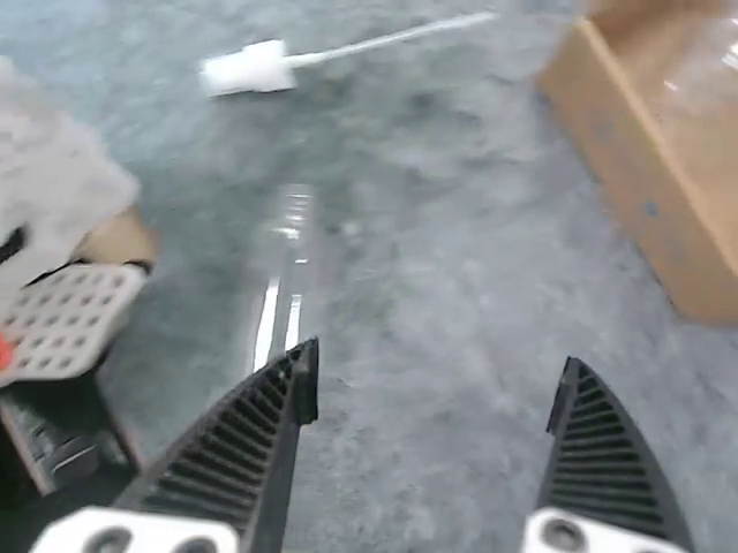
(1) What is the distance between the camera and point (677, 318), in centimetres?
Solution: 28.7 cm
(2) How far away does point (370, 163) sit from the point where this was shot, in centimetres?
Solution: 28.2 cm
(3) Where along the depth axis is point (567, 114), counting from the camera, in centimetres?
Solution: 29.2 cm
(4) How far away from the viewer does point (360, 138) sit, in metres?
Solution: 0.284 m
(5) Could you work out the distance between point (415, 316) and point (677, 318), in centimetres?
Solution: 14.6 cm
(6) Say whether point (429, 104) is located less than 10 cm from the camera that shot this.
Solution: No
